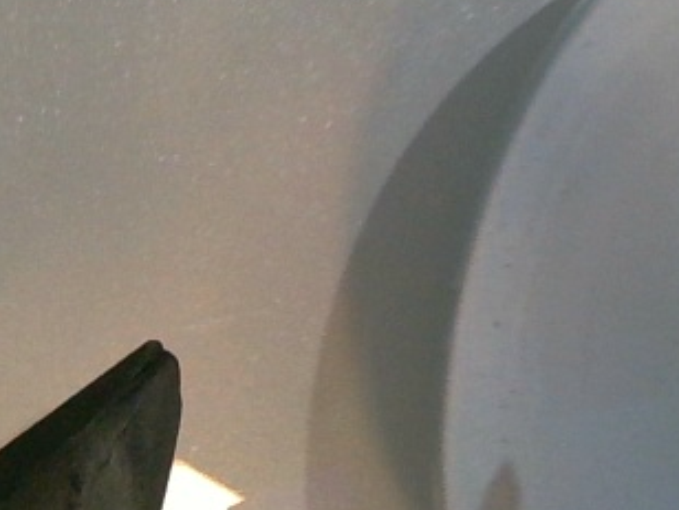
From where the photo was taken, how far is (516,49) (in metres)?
0.151

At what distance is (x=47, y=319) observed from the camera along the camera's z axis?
136mm

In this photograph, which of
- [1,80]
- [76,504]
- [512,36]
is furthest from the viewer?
[512,36]

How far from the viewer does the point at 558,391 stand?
0.157 meters

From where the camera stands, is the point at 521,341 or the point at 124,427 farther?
the point at 521,341

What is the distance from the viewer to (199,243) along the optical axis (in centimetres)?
14.1

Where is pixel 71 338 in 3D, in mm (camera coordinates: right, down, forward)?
(-39, 12, 137)

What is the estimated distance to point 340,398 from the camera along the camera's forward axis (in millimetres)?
151

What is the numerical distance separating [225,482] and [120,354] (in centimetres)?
2.7

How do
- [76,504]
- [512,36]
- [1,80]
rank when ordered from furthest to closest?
1. [512,36]
2. [1,80]
3. [76,504]

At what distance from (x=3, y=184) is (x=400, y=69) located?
0.206ft

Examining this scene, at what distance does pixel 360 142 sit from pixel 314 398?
43 millimetres

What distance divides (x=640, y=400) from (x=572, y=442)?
16mm

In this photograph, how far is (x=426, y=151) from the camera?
0.149 meters

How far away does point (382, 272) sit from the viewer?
15.0 cm

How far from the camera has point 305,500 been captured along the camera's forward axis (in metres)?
0.151

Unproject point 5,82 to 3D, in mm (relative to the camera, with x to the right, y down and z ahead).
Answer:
(-47, -25, 130)

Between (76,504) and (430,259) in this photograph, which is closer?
(76,504)

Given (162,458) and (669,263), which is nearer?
(162,458)

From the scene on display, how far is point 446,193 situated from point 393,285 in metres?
0.018

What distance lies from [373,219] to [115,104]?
4.4 cm

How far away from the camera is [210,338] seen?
143mm

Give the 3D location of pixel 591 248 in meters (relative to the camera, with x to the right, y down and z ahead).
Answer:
(0.045, -0.001, 0.155)
